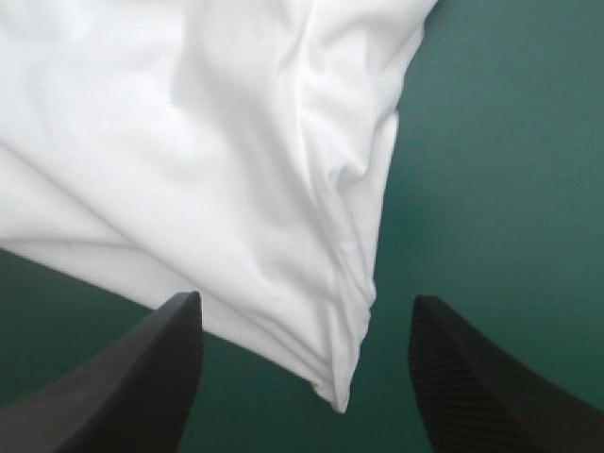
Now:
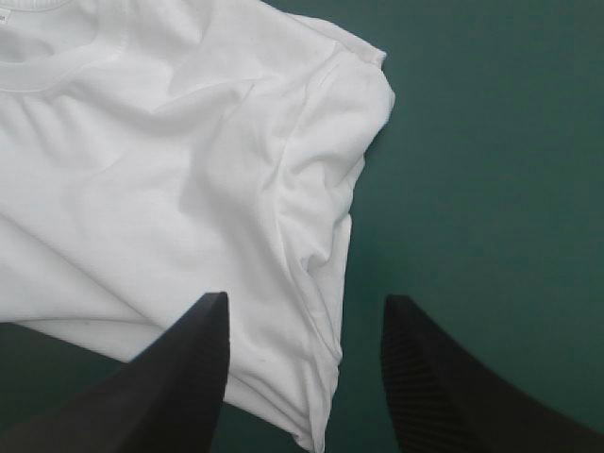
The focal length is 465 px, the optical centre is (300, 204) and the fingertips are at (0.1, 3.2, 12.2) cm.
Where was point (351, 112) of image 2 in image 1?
out of view
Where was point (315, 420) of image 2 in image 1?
[339, 369]
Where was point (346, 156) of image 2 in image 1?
[400, 21]
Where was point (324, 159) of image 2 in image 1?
[367, 25]
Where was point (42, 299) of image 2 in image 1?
[12, 215]
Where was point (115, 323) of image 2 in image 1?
[102, 247]
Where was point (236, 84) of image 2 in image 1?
out of view
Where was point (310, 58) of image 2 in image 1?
out of view
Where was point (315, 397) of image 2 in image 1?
[340, 344]
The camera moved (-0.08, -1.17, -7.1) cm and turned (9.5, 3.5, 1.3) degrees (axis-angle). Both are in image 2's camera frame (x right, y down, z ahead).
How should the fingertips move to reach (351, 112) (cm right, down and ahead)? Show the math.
Match in image 1: out of view, so can't triangulate
Depth by eye ≈ 30.9 cm
Right of the camera = (x - centre x) · depth / focal length = (351 - 300) · 30.9 / 465 = 3.4 cm
Down from the camera = (y - centre y) · depth / focal length = (112 - 204) · 30.9 / 465 = -6.1 cm
Offset = (right, down, depth) - fingertips = (3.4, -6.1, 30.9) - (0.1, 3.2, 12.2) = (3.3, -9.3, 18.7) cm
Between the fingers? no
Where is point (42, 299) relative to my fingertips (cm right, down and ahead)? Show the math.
Match in image 1: (12, 215)
Lens distortion: small
With the camera's turn undone = (12, 215) rotated by (-9.5, -3.5, -1.3) degrees = (-34, 303)
Parallax in x = -34 - 42 = -76 px
Pixels from centre = -34 - 300 = -334 px
Depth = (focal length · move right - pixels from centre · move ahead) / parallax = (465 · (-0.08) - (-334) · (-7.1)) / (-76) = (-37.2 - 2371.4) / (-76) = -2408.6 / (-76) = 31.7 cm
Right of the camera ≈ -17.4 cm
Down from the camera ≈ 6.4 cm
Offset = (right, down, depth) - fingertips = (-17.4, 6.4, 31.7) - (0.1, 3.2, 12.2) = (-17.5, 3.2, 19.5) cm
Between the fingers? no
